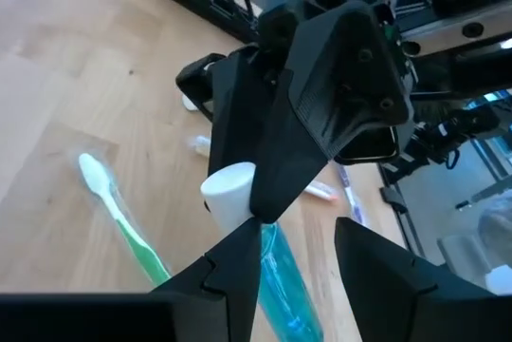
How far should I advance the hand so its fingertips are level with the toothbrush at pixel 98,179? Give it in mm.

93mm.

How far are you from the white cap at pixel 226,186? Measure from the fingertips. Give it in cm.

2.9cm.

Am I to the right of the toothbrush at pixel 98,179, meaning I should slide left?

Yes.

